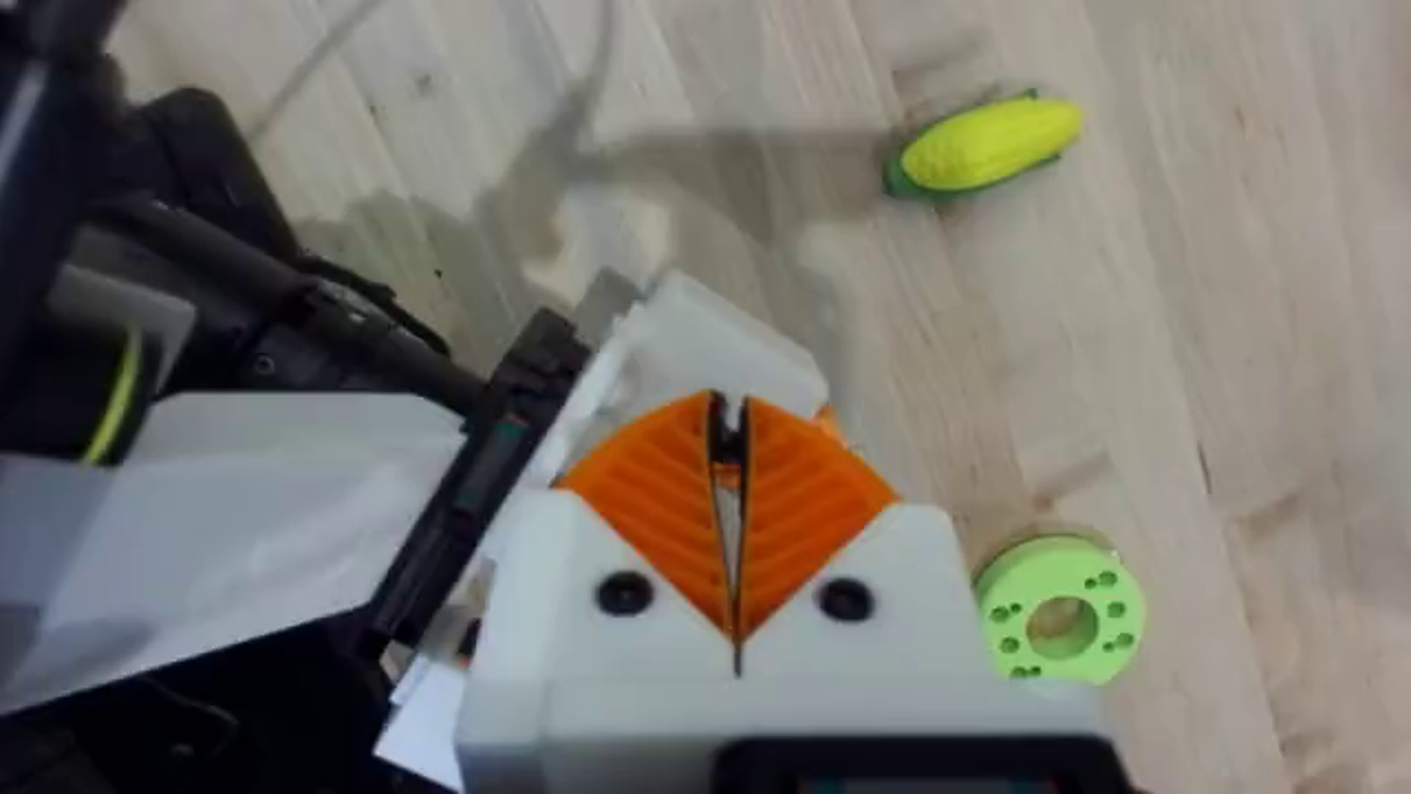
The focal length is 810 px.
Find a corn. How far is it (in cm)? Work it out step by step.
Position in the image: (984, 144)
Edge pixels: (885, 182), (1080, 111)
Span in the image = sqrt((1080 - 885)^2 + (182 - 111)^2) = 208 px
Physical span: about 9.1 cm
Distance = focal length * physical span / span in the image = 810 * 9.1 / 208 = 35.4 cm
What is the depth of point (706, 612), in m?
0.127
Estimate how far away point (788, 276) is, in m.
0.394
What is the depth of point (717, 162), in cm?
37.9
